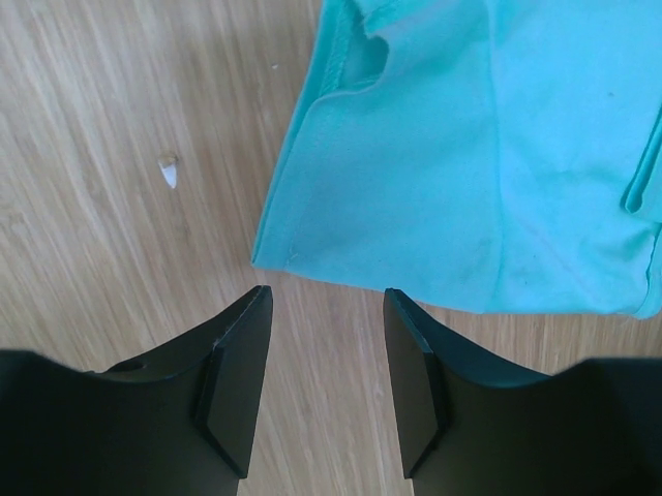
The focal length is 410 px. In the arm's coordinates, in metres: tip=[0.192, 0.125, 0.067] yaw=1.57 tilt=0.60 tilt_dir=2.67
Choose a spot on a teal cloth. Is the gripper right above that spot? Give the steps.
Teal cloth: at (470, 165)
Spot straight below the gripper: (296, 251)
Gap right in the image ≈ 0.091 m
Gap up in the image ≈ 0.038 m
Image right, in the arm's axes = (cos(yaw), sin(yaw)) = (cos(1.57), sin(1.57)) = (0.001, 1.000)
Image up, in the arm's axes = (-sin(yaw), cos(yaw)) = (-1.000, 0.001)
Move = gap right × image right + gap up × image up = 0.091 × (0.001, 1.000) + 0.038 × (-1.000, 0.001) = (-0.038, 0.091) m
Target = tip + move = (0.192, 0.125) + (-0.038, 0.091) = (0.154, 0.216) m
Length of the move = √((-0.038)² + 0.091²) = 0.099 m
Lined up (within 0.02 m)? 0.099 ≥ 0.02, so no
